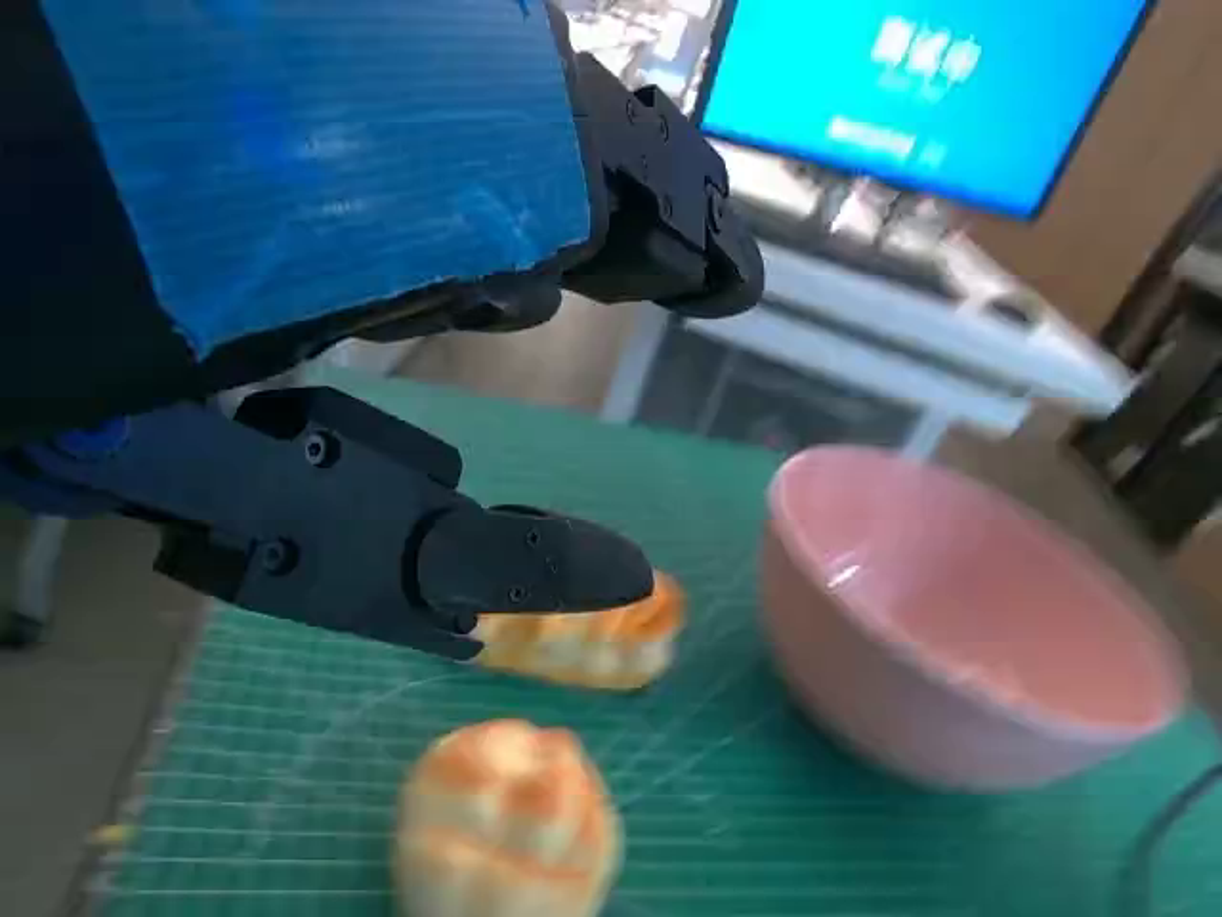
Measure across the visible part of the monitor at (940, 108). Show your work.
Real size ≈ 51.9 cm
Opposite edges: (697, 108), (1093, 108)
Size in the image = 1093 - 697 = 396 px
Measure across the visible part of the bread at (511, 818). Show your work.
Real size ≈ 6.9 cm
Opposite edges: (400, 818), (617, 818)
Size in the image = 617 - 400 = 217 px
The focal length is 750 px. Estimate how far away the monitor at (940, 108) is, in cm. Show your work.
Distance from the camera = focal length · real size / size in the image = 750 · 51.9 / 396 = 98.3 cm
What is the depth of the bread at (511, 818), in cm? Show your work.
Distance from the camera = focal length · real size / size in the image = 750 · 6.9 / 217 = 23.8 cm
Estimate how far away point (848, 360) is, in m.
1.059
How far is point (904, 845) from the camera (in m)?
0.319
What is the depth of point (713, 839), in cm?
29.3
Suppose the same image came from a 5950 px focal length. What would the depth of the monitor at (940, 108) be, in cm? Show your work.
Distance from the camera = focal length · real size / size in the image = 5950 · 51.9 / 396 = 779.8 cm
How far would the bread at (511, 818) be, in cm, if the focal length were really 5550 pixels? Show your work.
Distance from the camera = focal length · real size / size in the image = 5550 · 6.9 / 217 = 176.5 cm
